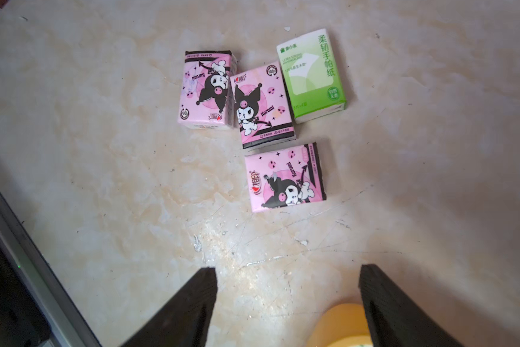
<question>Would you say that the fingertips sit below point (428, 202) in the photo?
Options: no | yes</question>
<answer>yes</answer>
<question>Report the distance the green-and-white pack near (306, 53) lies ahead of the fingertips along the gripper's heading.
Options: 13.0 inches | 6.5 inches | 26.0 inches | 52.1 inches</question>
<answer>6.5 inches</answer>
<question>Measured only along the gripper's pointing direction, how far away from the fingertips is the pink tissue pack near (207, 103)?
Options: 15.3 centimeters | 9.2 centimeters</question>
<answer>15.3 centimeters</answer>
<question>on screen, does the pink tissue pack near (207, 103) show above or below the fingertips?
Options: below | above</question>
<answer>above</answer>
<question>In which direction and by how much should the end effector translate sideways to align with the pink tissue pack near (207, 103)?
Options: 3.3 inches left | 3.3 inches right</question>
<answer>3.3 inches left</answer>
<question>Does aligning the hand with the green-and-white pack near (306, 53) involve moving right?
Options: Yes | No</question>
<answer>Yes</answer>
